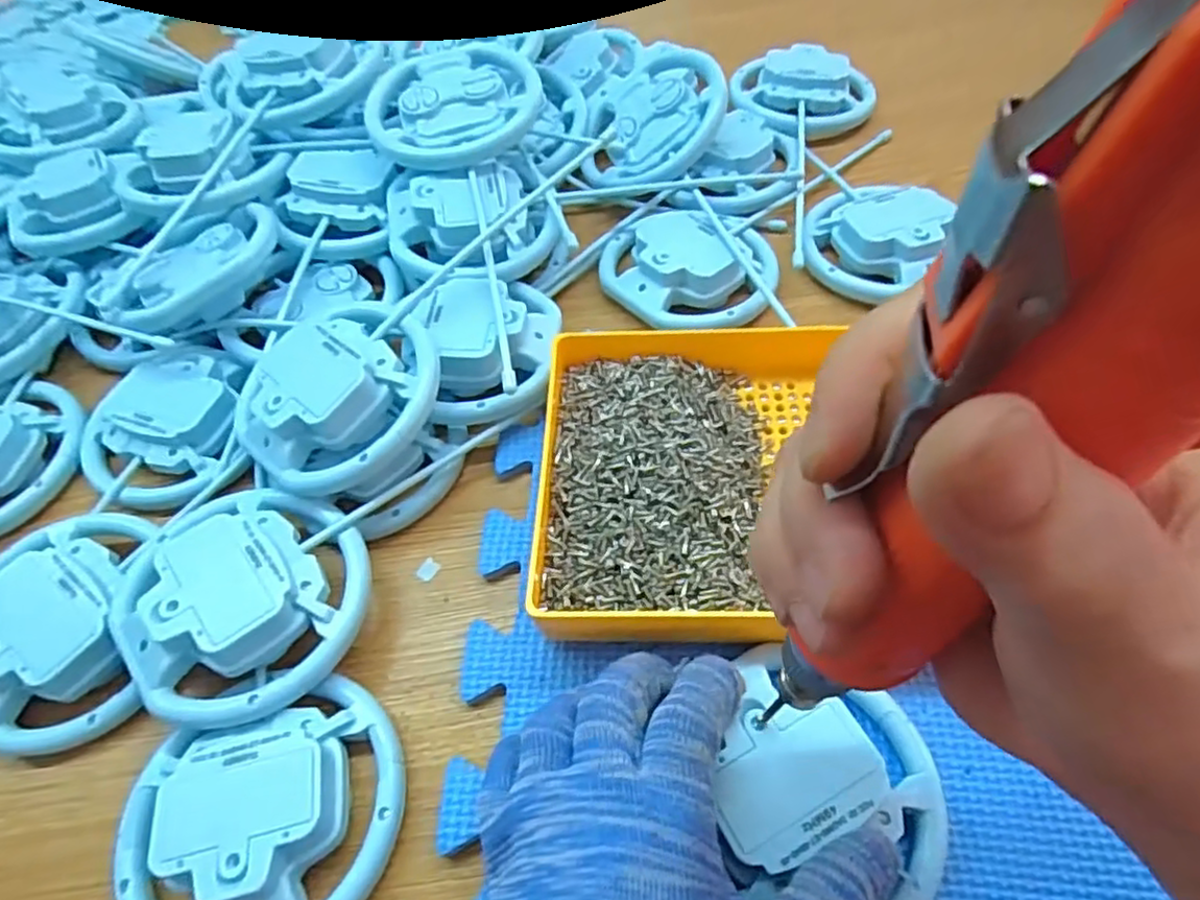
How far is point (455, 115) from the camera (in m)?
0.408
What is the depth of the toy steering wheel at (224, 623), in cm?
30.5
